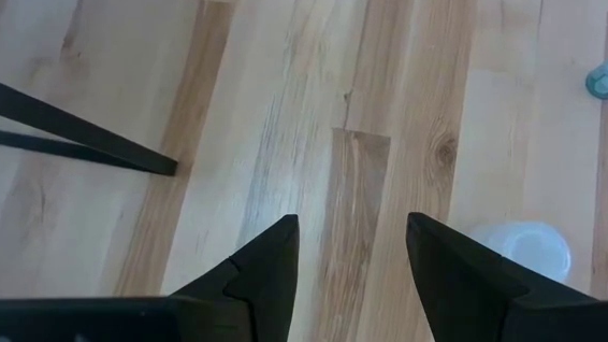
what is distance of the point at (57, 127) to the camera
15.0 centimeters
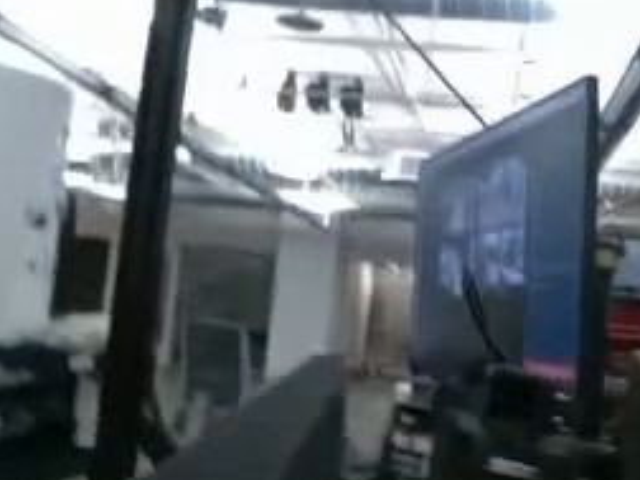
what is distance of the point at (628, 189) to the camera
454.3 centimeters
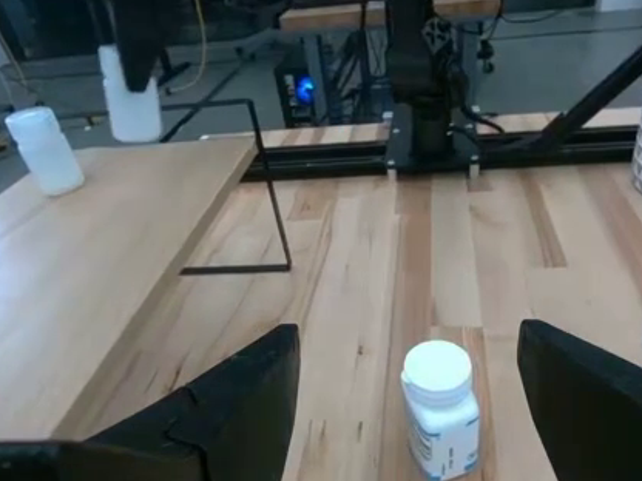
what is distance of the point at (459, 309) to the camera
43.9 centimeters
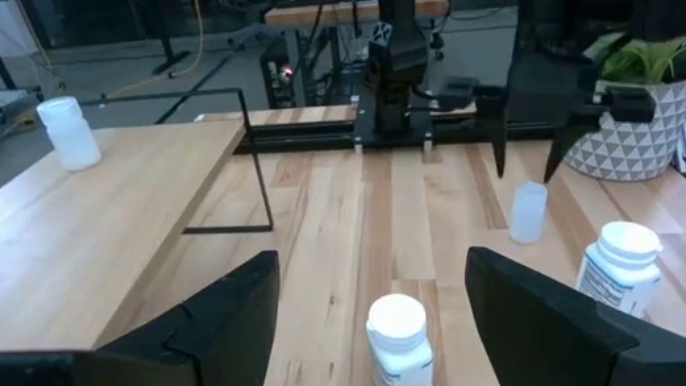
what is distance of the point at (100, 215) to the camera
31.8 centimeters
